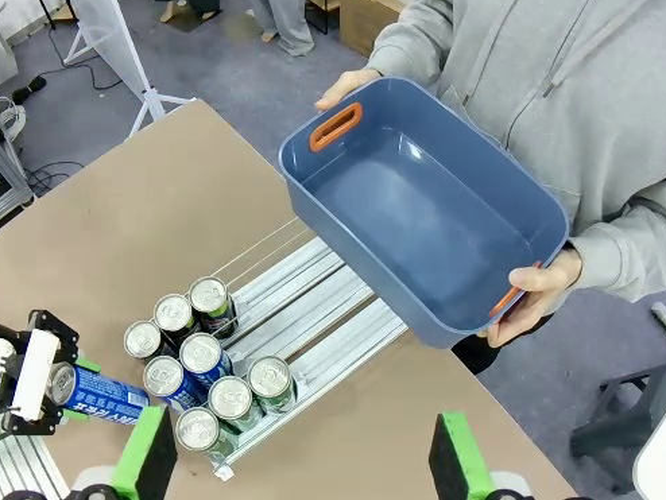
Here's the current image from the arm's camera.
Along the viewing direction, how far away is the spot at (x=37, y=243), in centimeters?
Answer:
Close to 80.5 centimeters.
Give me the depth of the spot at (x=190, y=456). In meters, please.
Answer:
I'd estimate 0.632 meters.
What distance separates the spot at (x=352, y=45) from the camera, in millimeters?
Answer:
About 2338 millimeters from the camera.
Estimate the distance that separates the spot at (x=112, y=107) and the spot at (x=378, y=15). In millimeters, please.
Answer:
Estimated: 1346 millimeters.
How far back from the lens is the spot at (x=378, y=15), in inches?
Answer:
80.4 inches from the camera.
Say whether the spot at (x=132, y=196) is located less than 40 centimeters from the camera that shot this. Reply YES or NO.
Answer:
NO.
